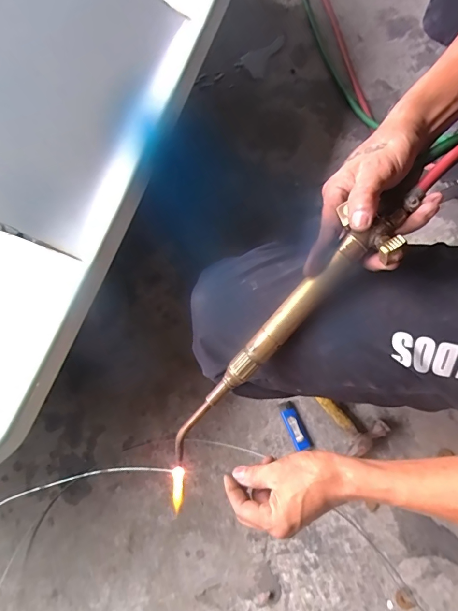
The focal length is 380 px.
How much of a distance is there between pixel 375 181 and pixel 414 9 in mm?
894

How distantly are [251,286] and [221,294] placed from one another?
3.5 cm

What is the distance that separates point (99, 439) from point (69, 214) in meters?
0.525

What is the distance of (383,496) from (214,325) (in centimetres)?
23.5

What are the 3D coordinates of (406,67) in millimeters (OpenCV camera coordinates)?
(397, -531, 849)

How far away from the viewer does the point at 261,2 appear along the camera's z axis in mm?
967

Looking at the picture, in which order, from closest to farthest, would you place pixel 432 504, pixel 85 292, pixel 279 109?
pixel 432 504 → pixel 85 292 → pixel 279 109

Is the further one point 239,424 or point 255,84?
point 255,84

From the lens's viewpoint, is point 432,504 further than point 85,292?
No

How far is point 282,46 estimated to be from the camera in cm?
90.4

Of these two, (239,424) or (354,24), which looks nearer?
(239,424)

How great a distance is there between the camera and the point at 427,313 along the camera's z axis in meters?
0.366

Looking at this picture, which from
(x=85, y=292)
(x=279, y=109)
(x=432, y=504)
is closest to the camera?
(x=432, y=504)

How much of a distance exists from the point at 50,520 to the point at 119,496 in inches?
4.58

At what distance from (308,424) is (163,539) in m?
0.288

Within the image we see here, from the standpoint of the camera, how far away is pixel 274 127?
31.15 inches

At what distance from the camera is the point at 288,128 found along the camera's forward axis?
79.7 centimetres

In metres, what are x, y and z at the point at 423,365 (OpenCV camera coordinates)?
(0.186, 0.057, 0.363)

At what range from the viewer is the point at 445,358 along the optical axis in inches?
14.28

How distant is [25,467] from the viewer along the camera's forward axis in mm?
623

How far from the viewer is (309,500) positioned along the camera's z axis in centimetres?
37.3

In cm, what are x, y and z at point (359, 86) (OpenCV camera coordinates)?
(28.8, -48.3, 83.8)

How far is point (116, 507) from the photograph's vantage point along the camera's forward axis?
603 mm
